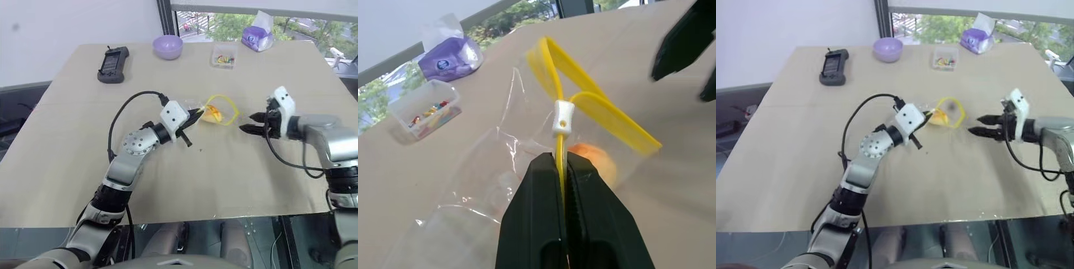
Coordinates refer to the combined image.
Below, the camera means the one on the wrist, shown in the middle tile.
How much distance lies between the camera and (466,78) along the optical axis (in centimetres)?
52.2

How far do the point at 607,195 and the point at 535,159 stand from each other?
0.087ft

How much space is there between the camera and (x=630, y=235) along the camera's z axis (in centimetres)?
6.1

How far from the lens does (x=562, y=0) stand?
1.03 m

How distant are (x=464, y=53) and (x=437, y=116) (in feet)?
0.65

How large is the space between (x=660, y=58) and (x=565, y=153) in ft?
0.47

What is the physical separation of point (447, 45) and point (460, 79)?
0.07 metres

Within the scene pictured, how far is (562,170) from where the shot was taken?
80 mm

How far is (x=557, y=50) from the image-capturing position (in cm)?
11.6

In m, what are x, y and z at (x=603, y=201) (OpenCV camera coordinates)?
(0.017, 0.017, 0.067)

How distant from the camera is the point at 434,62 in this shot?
50.3 centimetres

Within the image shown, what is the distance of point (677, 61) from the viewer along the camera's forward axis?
0.620 ft

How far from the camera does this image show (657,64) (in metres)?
0.19

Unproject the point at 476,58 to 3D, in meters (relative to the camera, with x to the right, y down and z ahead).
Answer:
(-0.126, -0.159, 0.539)

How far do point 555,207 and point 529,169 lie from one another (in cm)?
1.8

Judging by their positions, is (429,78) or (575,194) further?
(429,78)

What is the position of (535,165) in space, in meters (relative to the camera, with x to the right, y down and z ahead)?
(-0.001, 0.010, 0.080)

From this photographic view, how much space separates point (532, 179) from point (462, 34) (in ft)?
1.75

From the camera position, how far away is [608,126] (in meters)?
0.14
